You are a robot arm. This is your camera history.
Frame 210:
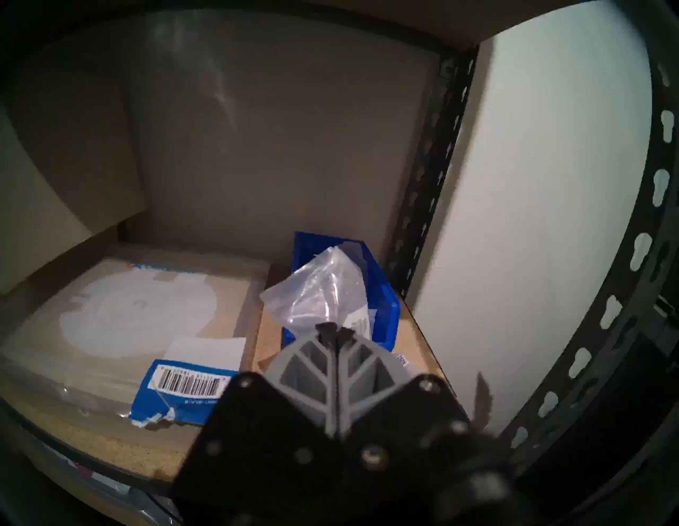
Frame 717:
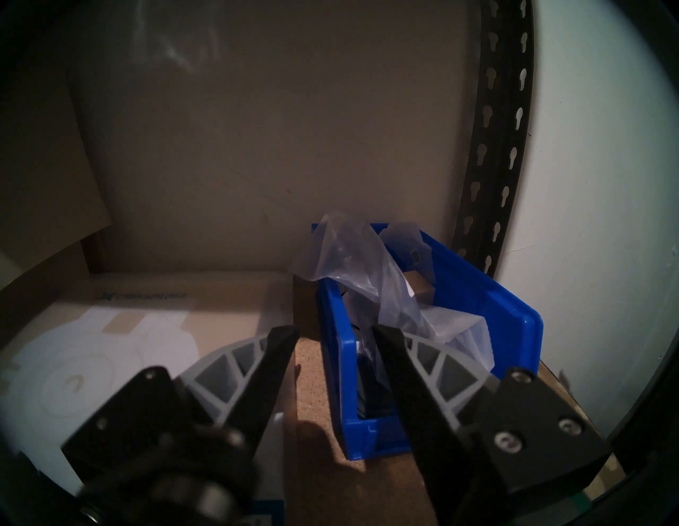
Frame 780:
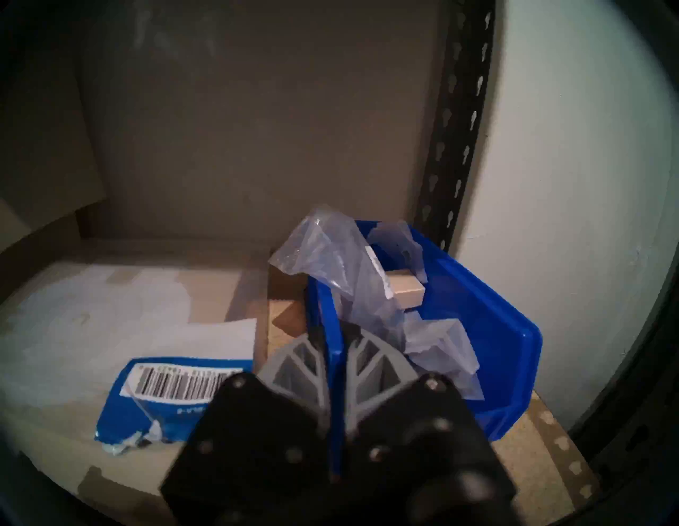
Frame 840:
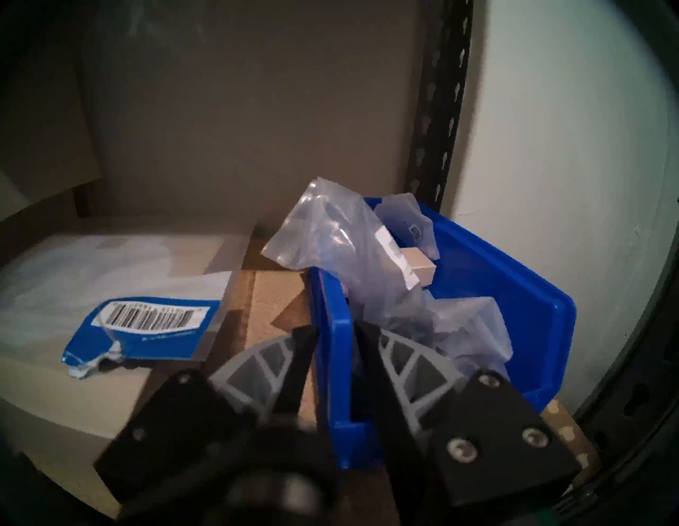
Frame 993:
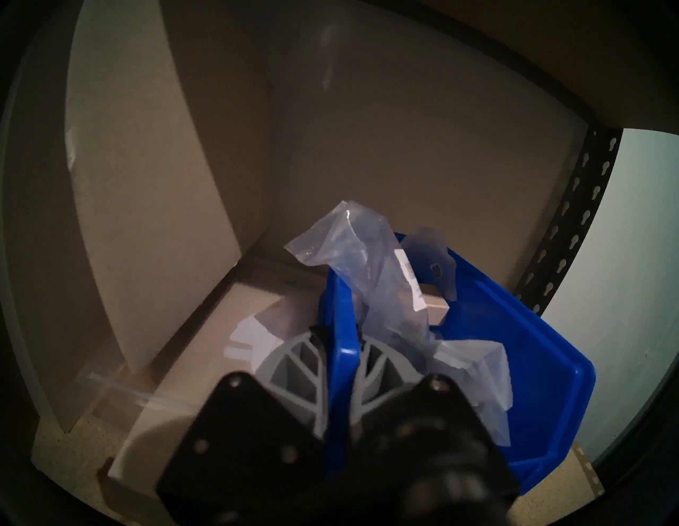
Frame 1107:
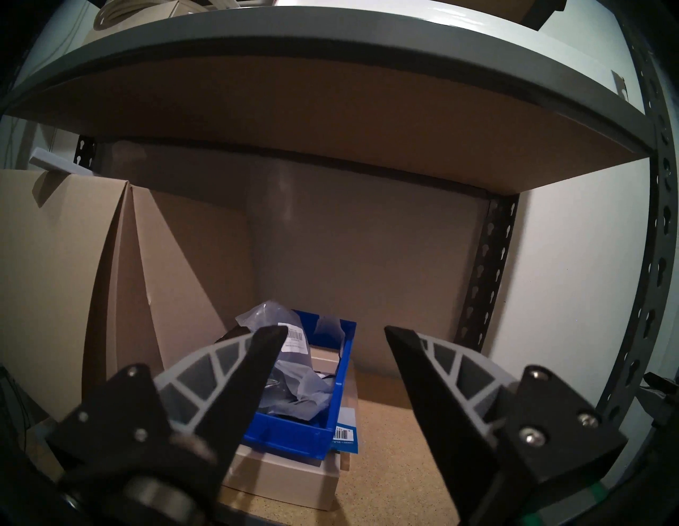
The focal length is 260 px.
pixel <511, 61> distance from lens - 12.5 cm
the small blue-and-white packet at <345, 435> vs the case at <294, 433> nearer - The case
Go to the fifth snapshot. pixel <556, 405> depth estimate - 11.5 cm
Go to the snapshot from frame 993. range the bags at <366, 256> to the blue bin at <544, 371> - 12.4 cm
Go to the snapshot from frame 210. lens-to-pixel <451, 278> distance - 46.6 cm
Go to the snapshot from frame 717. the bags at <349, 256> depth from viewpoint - 12.9 cm
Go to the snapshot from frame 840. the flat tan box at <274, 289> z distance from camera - 22.4 cm
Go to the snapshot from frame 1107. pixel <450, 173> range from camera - 37.8 cm
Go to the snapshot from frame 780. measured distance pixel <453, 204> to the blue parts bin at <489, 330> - 20.2 cm
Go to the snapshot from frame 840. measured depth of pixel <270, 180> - 31.8 cm
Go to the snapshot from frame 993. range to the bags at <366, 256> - 13.8 cm
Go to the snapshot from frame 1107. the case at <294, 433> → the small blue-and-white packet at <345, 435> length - 7.5 cm
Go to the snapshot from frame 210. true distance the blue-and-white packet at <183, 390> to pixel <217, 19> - 41.6 cm
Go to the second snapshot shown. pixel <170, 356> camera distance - 12.5 cm
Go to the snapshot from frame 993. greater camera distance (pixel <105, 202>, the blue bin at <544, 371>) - The blue bin at <544, 371>
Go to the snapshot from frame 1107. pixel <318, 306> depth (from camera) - 49.0 cm
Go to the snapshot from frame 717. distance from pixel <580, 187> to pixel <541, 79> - 14.9 cm
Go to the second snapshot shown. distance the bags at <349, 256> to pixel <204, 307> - 11.0 cm
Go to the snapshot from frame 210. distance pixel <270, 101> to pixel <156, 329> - 30.7 cm
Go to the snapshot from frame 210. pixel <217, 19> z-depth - 26.8 cm
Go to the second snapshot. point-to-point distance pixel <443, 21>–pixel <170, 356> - 35.0 cm
